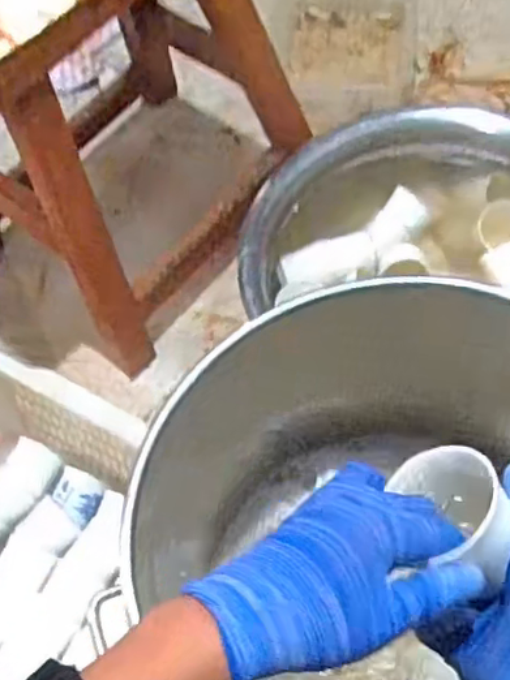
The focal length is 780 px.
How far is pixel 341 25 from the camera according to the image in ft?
4.628

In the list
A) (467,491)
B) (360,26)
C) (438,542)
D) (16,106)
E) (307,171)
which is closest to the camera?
(438,542)

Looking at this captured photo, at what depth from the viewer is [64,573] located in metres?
0.886

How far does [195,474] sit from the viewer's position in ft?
2.995

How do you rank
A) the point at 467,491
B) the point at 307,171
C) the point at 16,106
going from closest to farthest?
the point at 467,491, the point at 16,106, the point at 307,171

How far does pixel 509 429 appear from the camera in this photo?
2.967 feet

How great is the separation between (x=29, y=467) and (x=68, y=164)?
0.359 m

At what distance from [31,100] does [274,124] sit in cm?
36.8

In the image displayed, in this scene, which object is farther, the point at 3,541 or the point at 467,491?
the point at 3,541

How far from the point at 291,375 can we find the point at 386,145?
34.4 centimetres

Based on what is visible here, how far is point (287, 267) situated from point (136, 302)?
8.25 inches

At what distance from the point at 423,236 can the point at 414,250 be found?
0.026m

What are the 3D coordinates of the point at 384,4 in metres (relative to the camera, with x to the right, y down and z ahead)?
(0.222, -0.557, 1.435)

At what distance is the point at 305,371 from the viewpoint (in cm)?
93.8

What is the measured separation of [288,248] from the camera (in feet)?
3.327

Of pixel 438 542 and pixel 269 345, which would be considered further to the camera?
pixel 269 345

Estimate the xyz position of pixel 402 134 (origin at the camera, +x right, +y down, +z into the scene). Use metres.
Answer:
(0.193, -0.259, 1.063)

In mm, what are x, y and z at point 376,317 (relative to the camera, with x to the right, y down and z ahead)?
(145, -24, 939)

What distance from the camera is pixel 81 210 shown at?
0.973 metres

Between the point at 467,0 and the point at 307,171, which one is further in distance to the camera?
the point at 467,0

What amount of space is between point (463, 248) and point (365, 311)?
172 mm

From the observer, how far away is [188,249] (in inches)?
42.84

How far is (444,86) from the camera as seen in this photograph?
132.7 centimetres
